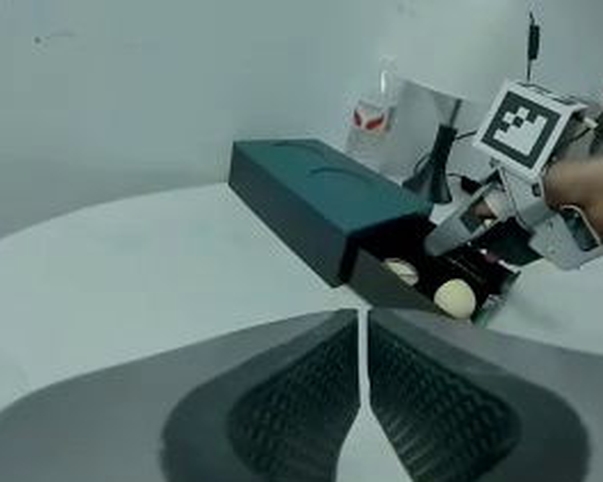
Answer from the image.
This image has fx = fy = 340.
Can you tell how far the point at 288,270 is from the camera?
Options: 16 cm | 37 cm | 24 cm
37 cm
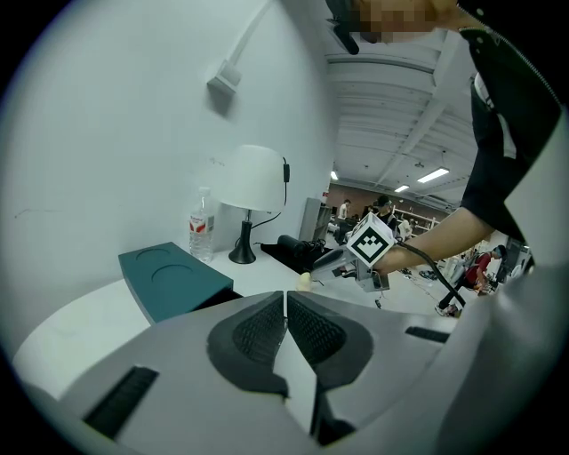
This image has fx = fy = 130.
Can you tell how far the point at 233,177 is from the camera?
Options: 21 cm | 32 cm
32 cm
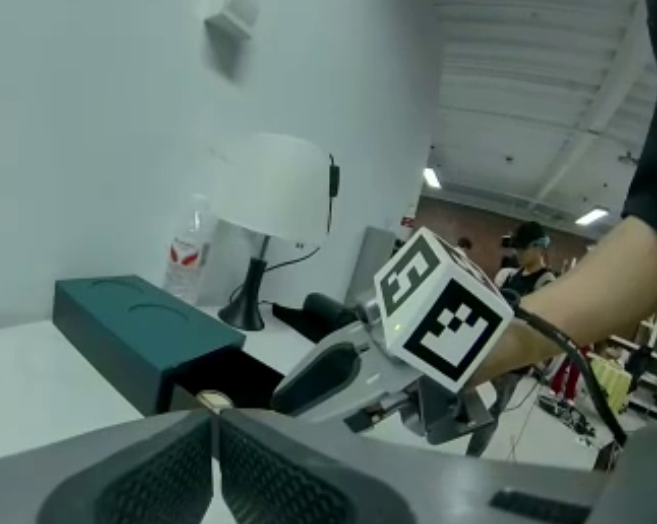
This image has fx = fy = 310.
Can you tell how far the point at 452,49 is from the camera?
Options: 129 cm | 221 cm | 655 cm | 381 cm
221 cm
